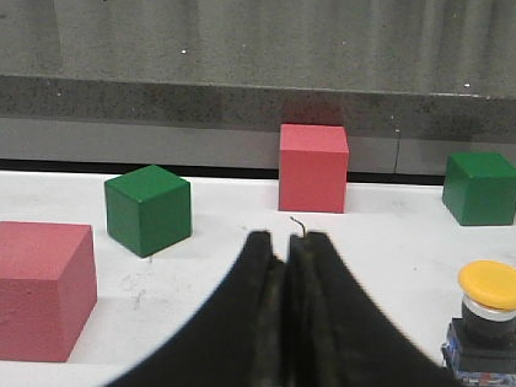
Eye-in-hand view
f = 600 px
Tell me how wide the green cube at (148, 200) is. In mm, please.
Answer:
64 millimetres
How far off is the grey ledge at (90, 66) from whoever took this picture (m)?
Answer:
0.591 metres
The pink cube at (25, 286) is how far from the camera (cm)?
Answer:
33.5 centimetres
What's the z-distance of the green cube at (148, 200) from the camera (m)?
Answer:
0.446 metres
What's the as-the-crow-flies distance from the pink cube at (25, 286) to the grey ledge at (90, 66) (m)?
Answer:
0.301 metres
